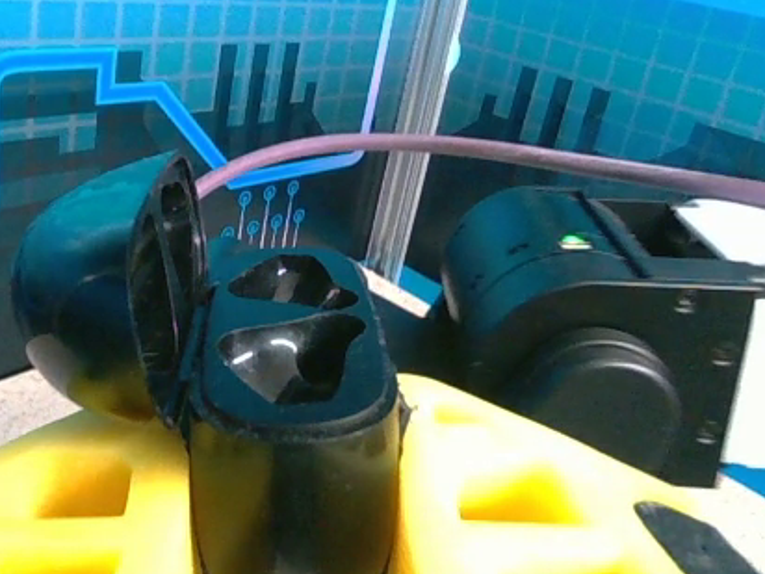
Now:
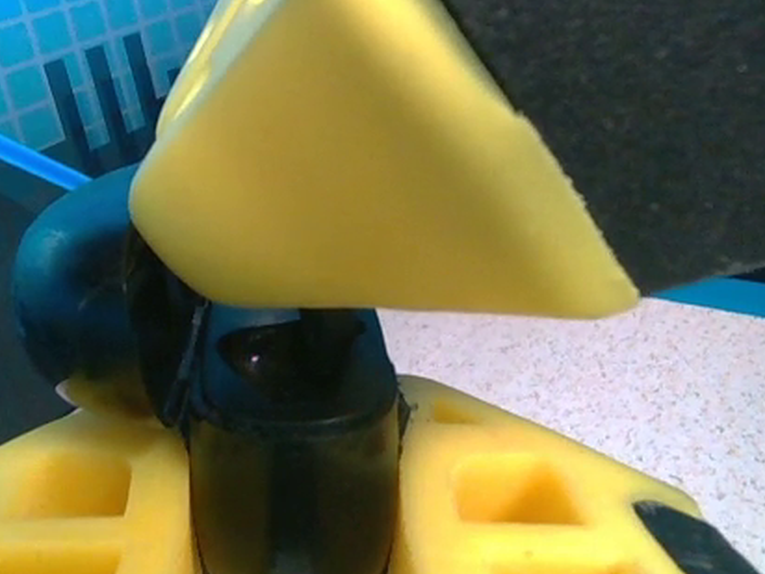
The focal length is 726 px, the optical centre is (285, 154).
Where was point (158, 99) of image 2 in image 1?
[291, 103]
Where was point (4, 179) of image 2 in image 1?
[157, 125]
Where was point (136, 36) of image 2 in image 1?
[296, 45]
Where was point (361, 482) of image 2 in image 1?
on the gripper
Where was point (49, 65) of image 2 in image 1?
[225, 46]
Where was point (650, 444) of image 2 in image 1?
hidden
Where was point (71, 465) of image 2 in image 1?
moved
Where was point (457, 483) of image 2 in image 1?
moved
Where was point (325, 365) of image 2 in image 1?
on the gripper
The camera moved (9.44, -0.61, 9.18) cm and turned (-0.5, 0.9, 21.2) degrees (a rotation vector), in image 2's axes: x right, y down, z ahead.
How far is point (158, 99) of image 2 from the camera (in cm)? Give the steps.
Same point in image 1: (291, 103)
Lens distortion: small
Corrected for the turn = (291, 103) rotated by (0.5, -0.9, -21.2) degrees = (260, 100)
Parallax in x = 260 - 158 = 102 px
Pixels from centre = 260 - 285 = -25 px
Depth = (focal length · move right - pixels from centre · move ahead) / parallax = (726 · 9.44 - (-25) · 9.18) / 102 = (6853.44 - (-229.5)) / 102 = 7082.94 / 102 = 69.4 cm
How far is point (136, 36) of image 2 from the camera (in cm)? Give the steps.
Same point in image 1: (296, 45)
Lens distortion: small
Corrected for the turn = (296, 45) rotated by (0.5, -0.9, -21.2) degrees = (243, 44)
Parallax in x = 243 - 136 = 107 px
Pixels from centre = 243 - 285 = -42 px
Depth = (focal length · move right - pixels from centre · move ahead) / parallax = (726 · 9.44 - (-42) · 9.18) / 107 = (6853.44 - (-385.56)) / 107 = 7239 / 107 = 67.7 cm
